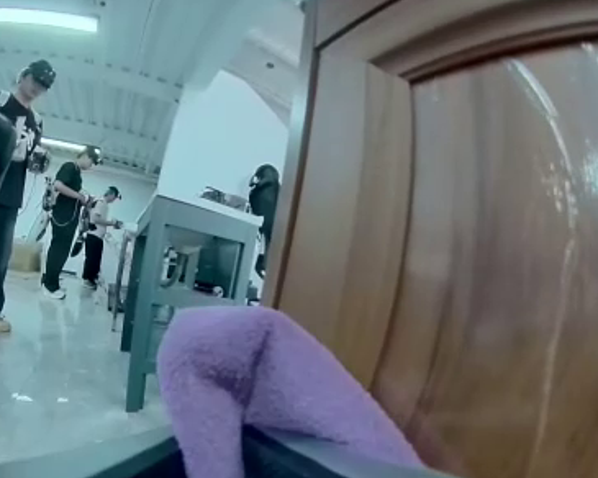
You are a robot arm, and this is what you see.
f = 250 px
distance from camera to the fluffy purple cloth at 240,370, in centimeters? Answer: Around 7.9 centimeters.
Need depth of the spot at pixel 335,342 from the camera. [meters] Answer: About 0.091 meters from the camera.
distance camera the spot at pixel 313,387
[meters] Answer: Estimated at 0.086 meters.
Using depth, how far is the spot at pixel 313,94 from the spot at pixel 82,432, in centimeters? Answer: The distance is about 88.5 centimeters.
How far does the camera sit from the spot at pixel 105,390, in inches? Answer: Roughly 24.6 inches from the viewpoint.
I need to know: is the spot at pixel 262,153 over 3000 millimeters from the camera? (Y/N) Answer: Y
